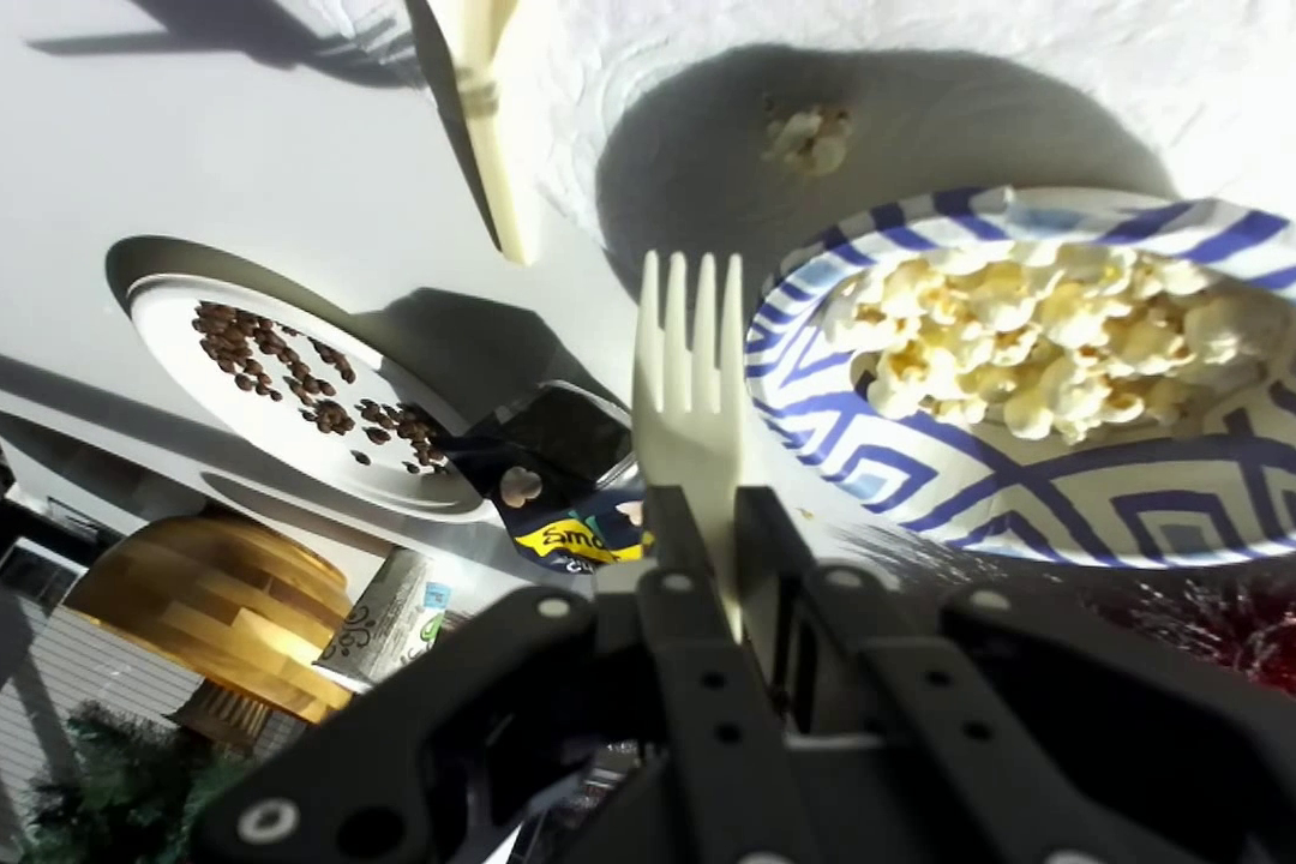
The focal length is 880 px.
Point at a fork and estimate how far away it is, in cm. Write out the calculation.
Pixel: (687, 388)
Edges: (633, 443), (742, 446)
Size in pixels = √((742 − 633)² + (446 − 443)²) = 109 px
Real size ≈ 2.3 cm
Distance = focal length × real size / size in pixels = 880 × 2.3 / 109 = 18.6 cm
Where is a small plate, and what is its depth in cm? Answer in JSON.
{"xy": [431, 496], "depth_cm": 53.4}
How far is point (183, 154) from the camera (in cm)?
33.7
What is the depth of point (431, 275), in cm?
34.3
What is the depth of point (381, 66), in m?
0.253
